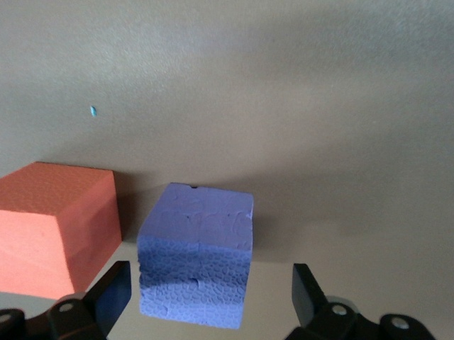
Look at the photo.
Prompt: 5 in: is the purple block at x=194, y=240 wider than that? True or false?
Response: false

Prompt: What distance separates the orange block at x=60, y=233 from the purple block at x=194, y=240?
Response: About 7.2 cm apart.

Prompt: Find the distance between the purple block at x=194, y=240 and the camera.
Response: Estimated at 14.0 cm.

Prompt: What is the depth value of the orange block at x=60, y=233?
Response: The orange block at x=60, y=233 sits about 14.4 cm away.

